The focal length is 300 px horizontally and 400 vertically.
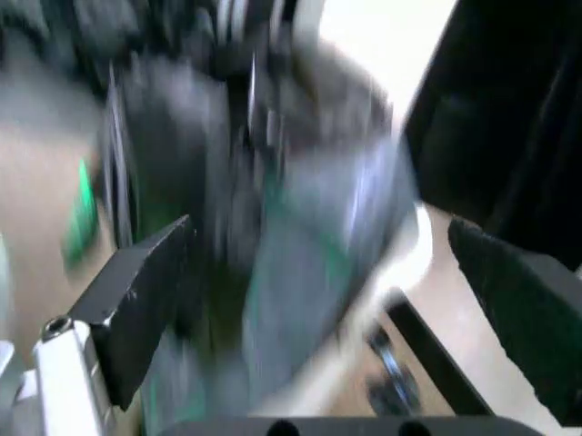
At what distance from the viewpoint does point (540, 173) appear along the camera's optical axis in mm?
332

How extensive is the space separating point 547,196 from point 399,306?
1.015 feet

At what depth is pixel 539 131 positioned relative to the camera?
33.3cm

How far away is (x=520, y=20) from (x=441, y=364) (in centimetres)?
40.0

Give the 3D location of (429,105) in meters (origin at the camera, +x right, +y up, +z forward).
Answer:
(0.202, 0.124, 0.420)

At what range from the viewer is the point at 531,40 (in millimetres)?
332

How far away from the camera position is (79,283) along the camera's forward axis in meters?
0.41

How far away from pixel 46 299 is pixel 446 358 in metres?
0.61

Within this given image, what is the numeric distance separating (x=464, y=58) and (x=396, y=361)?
1.220ft

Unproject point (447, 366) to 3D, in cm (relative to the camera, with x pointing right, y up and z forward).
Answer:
(27.2, -18.7, 50.0)

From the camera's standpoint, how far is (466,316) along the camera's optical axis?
0.48 m

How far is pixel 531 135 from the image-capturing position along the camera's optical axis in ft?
1.13

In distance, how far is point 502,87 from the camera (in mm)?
360

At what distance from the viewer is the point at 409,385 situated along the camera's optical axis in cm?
48.8

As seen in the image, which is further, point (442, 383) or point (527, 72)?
point (442, 383)

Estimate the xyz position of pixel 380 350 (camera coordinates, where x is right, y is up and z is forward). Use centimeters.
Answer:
(16.3, -17.2, 52.1)

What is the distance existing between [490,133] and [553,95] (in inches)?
2.74

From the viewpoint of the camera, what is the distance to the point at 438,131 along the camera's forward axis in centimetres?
42.2

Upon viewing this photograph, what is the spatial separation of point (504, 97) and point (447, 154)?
8.6cm

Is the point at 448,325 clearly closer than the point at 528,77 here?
No
